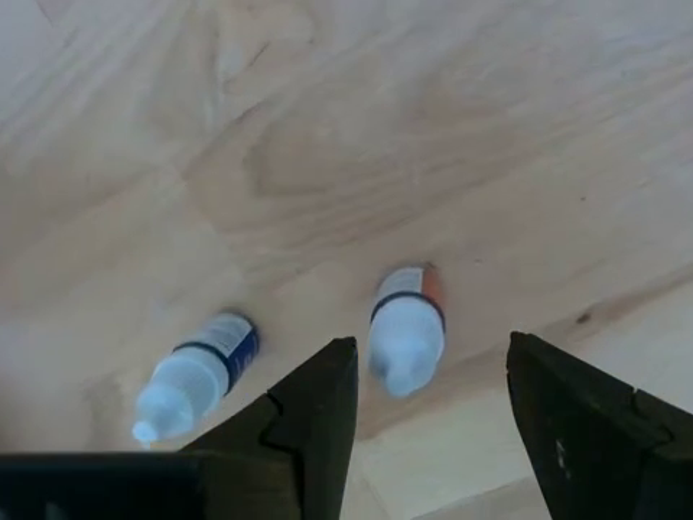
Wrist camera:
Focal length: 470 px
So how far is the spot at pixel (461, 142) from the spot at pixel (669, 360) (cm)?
8.7 centimetres.
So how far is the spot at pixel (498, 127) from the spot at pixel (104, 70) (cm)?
10.8 centimetres.
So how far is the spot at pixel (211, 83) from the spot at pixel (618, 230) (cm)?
11.7 centimetres.
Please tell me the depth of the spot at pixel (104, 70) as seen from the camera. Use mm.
133 millimetres.
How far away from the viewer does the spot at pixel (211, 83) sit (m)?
0.129 metres.
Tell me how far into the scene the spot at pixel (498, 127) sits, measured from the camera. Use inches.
4.7 inches.
